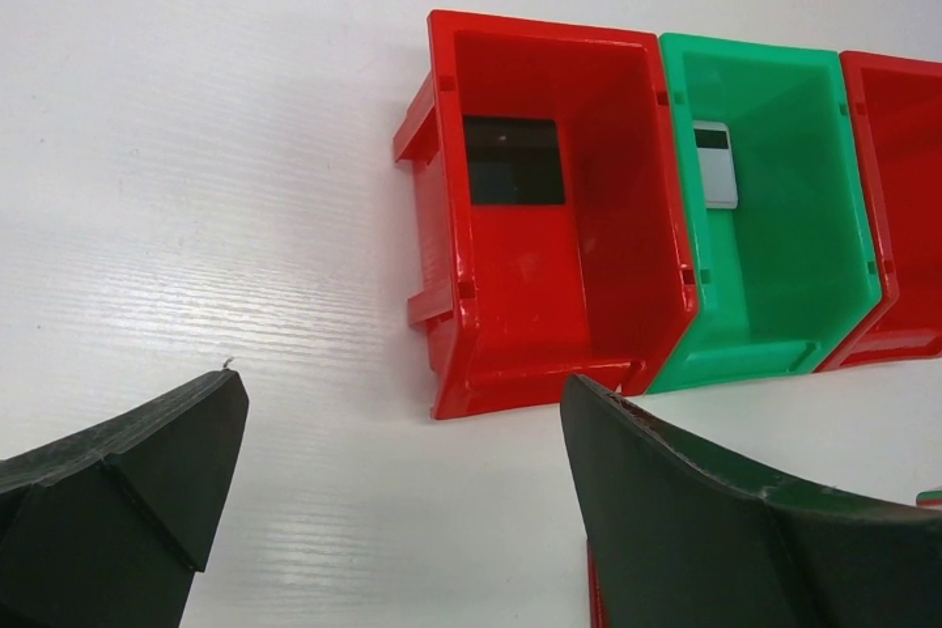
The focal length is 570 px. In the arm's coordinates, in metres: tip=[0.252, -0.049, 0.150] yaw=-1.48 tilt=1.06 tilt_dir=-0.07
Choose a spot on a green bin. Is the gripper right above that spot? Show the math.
Green bin: pixel (783, 249)
Spot straight below the gripper: (332, 392)
Error right in the picture ~ 0.267 m
Error up in the picture ~ 0.089 m
Picture right, in the arm's axes = (cos(yaw), sin(yaw)) = (cos(-1.48), sin(-1.48)) = (0.091, -0.996)
Picture up, in the arm's axes = (-sin(yaw), cos(yaw)) = (0.996, 0.091)
Move = error right * picture right + error up * picture up = 0.267 * (0.091, -0.996) + 0.089 * (0.996, 0.091) = (0.113, -0.258) m
New position = tip + move = (0.252, -0.049) + (0.113, -0.258) = (0.365, -0.307) m
Length of the move = sqrt(0.113**2 + (-0.258)**2) = 0.282 m
Lined up (within 0.02 m)? 0.282 >= 0.02, so no
